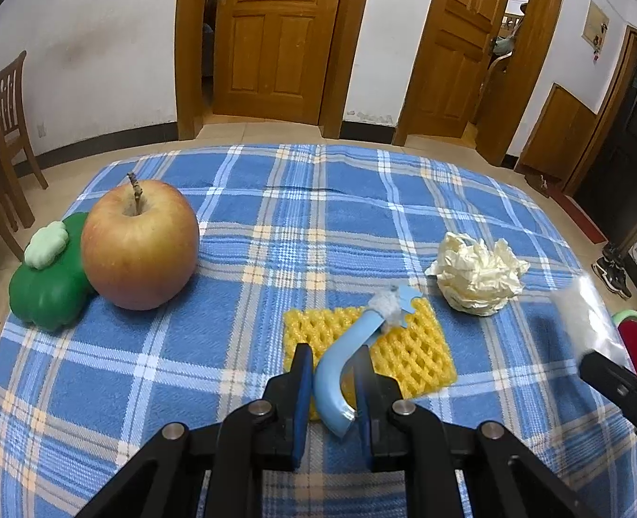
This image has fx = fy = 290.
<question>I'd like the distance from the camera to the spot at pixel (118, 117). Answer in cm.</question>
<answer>130</answer>
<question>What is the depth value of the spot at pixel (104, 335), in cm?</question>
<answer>13</answer>
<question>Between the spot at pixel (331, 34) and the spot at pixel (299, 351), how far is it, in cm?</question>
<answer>186</answer>
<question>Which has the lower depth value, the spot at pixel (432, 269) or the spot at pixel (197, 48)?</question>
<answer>spot at pixel (432, 269)</answer>
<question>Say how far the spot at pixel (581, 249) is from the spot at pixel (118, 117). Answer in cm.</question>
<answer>307</answer>
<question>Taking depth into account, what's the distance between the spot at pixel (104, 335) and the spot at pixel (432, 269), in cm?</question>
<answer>20</answer>
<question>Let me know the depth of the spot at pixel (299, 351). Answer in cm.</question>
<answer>11</answer>
